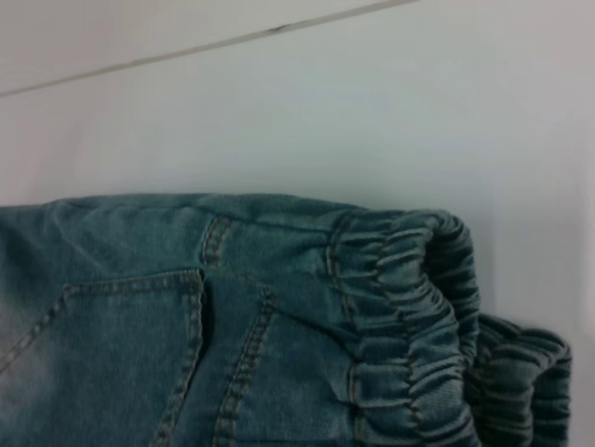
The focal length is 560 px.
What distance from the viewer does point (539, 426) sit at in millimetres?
225

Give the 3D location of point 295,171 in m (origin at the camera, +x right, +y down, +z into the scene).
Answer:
(-0.005, -0.028, 0.301)

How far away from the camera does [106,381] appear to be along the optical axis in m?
0.31

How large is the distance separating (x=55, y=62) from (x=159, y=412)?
0.29 meters

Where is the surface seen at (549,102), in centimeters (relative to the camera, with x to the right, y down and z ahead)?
(11.0, -5.5, 25.4)

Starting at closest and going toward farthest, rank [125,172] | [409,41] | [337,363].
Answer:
[337,363] < [409,41] < [125,172]

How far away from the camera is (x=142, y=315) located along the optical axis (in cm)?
31.0

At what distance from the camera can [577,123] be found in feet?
0.81

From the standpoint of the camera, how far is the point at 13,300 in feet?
1.18

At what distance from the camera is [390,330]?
215mm

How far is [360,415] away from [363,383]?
1.2 cm

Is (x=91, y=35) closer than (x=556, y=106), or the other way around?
(x=556, y=106)

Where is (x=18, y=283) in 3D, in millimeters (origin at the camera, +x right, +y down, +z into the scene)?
(-183, 38, 364)

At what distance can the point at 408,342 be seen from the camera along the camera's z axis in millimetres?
211

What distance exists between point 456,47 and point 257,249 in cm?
14.2

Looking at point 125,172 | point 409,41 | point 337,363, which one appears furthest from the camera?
point 125,172

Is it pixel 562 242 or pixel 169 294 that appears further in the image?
pixel 169 294

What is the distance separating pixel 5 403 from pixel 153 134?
7.16 inches

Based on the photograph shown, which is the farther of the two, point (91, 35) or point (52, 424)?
point (91, 35)

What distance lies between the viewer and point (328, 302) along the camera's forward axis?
9.40 inches

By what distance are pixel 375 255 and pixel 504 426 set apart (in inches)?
3.16

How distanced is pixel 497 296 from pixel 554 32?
5.02 inches

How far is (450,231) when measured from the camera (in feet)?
0.71
